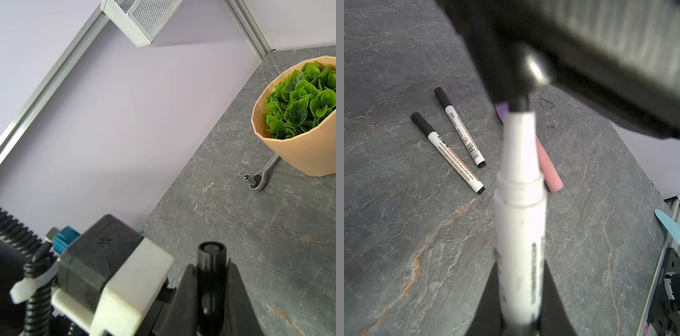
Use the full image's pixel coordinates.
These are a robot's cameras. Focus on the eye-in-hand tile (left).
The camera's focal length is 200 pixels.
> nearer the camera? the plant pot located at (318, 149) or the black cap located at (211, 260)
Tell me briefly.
The nearer one is the black cap.
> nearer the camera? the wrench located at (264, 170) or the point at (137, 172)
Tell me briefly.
The nearer one is the wrench located at (264, 170).
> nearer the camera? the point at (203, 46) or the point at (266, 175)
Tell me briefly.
The nearer one is the point at (266, 175).
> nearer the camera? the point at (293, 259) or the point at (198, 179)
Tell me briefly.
The nearer one is the point at (293, 259).
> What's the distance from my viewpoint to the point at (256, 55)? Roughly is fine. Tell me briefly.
Close to 61 centimetres.
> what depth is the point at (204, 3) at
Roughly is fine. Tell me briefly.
I'd estimate 54 centimetres.
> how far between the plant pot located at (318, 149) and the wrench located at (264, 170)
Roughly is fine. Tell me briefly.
Best guess: 15 centimetres.
